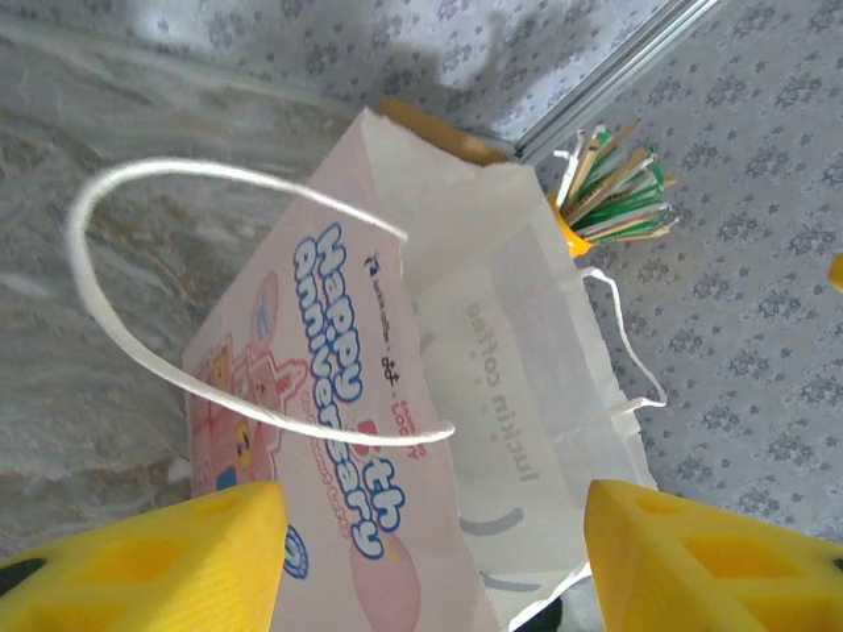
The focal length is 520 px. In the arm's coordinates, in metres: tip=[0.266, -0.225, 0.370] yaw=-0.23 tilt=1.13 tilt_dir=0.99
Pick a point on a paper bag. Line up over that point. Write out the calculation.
Paper bag: at (311, 336)
Where the gripper would land: (122, 604)
Offset right in the picture ≈ 0.016 m
Offset up in the picture ≈ 0.098 m
Picture right, in the arm's axes = (cos(yaw), sin(yaw)) = (cos(-0.23), sin(-0.23)) = (0.974, -0.228)
Picture up, in the arm's axes = (-sin(yaw), cos(yaw)) = (0.228, 0.974)
Move = offset right × picture right + offset up × picture up = 0.016 × (0.974, -0.228) + 0.098 × (0.228, 0.974) = (0.038, 0.092) m
New position = tip + move = (0.266, -0.225) + (0.038, 0.092) = (0.304, -0.133) m
Length of the move = √(0.038² + 0.092²) = 0.100 m
Lined up to begin with (within 0.02 m)? 0.100 ≥ 0.02, so no
